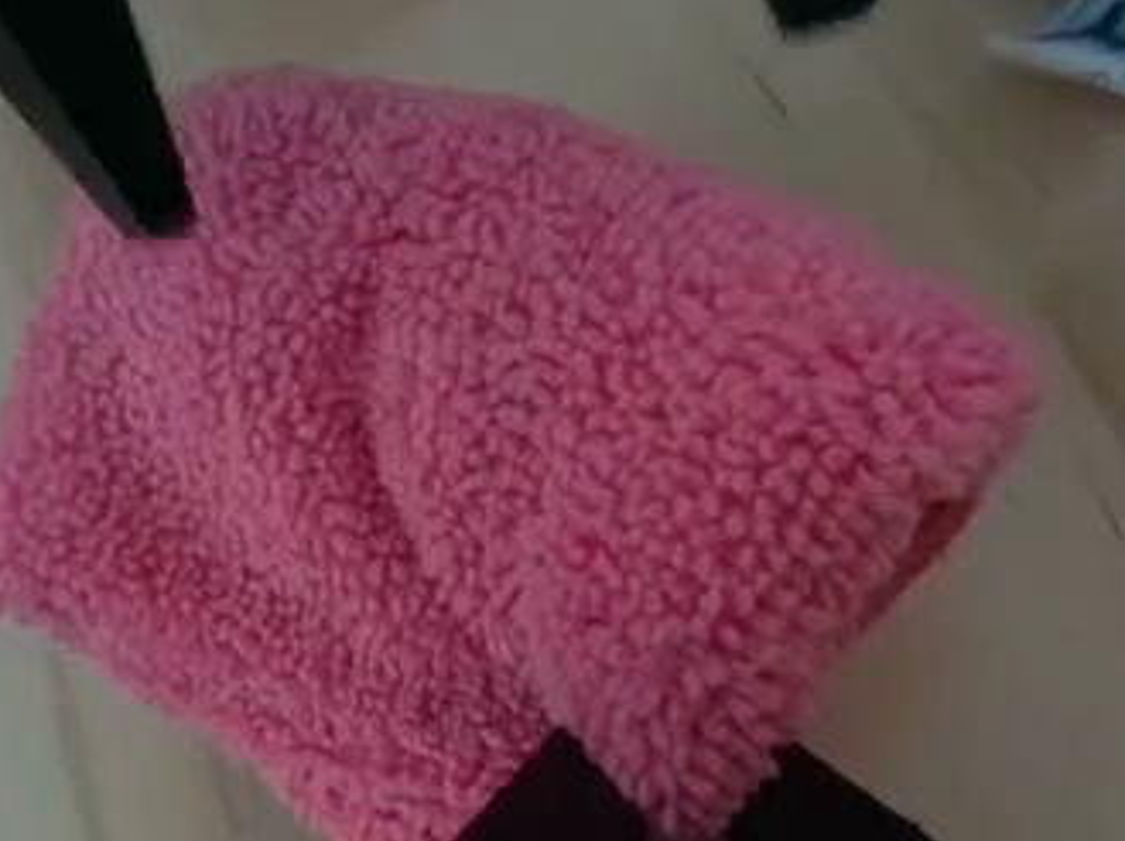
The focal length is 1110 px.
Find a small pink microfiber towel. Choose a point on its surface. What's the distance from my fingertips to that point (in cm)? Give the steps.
Where the fingertips would meet: pixel (678, 757), depth ≈ 11.0 cm
Small pink microfiber towel: pixel (487, 452), depth ≈ 9.8 cm
Ahead = object depth − fingertip depth = 9.8 − 11.0 = -1.2 cm
Right of the fingertips ≈ -1.8 cm
Down from the fingertips ≈ -2.9 cm
Total distance = √(ahead² + right² + down²) = √((-1.2)² + (-1.8)² + (-2.9)²) = 3.6 cm
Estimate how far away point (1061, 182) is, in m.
0.152
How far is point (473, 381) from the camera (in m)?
0.099
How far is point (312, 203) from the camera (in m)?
0.114
